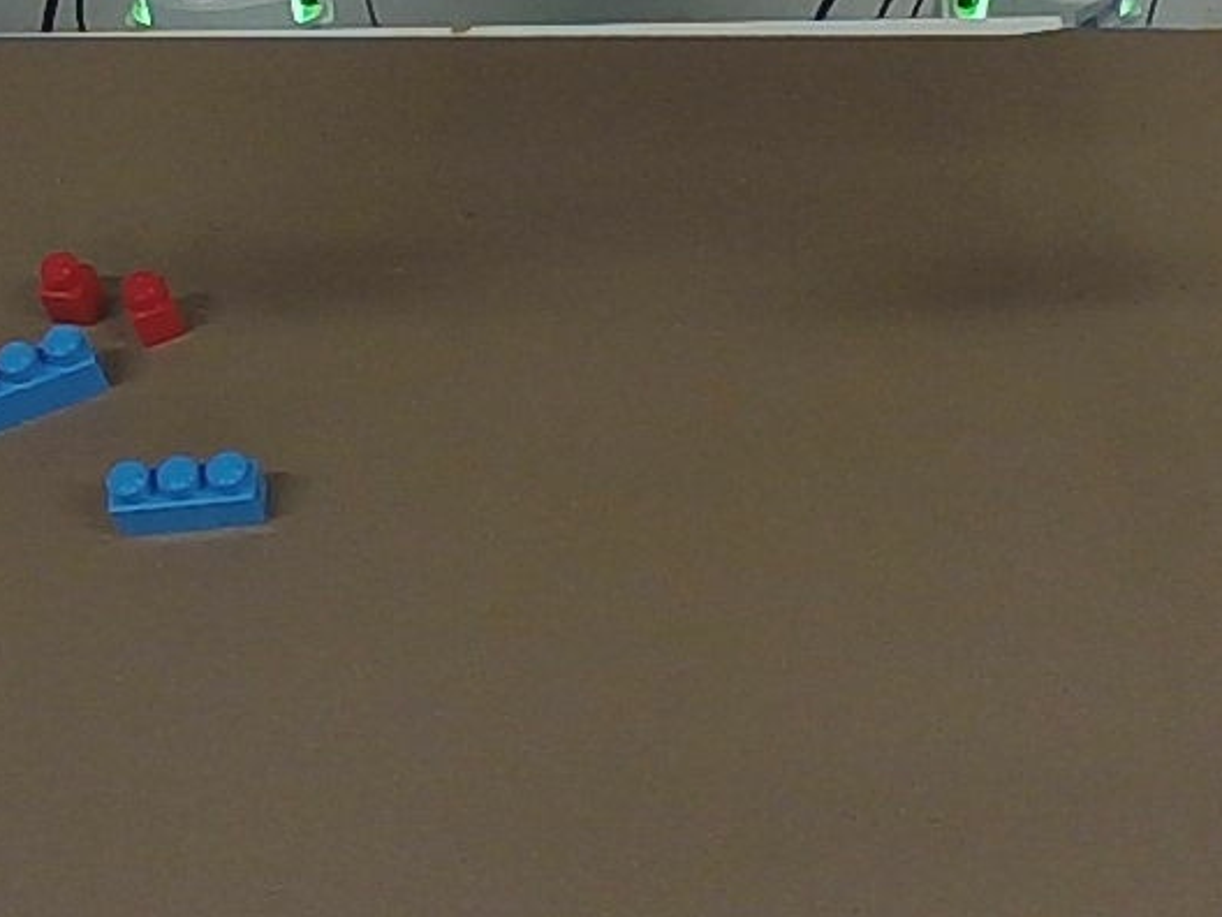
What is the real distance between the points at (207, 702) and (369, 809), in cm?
12.7
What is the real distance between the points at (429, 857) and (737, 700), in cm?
20.9
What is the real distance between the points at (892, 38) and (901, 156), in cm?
13.6
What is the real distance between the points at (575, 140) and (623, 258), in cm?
12.9
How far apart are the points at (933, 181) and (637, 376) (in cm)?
30.5
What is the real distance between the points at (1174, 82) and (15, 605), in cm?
98.7
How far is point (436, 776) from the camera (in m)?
0.87
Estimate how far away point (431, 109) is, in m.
1.19
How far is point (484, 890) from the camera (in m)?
0.83
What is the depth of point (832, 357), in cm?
105.3
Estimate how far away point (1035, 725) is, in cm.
89.5
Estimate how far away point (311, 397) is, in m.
1.02
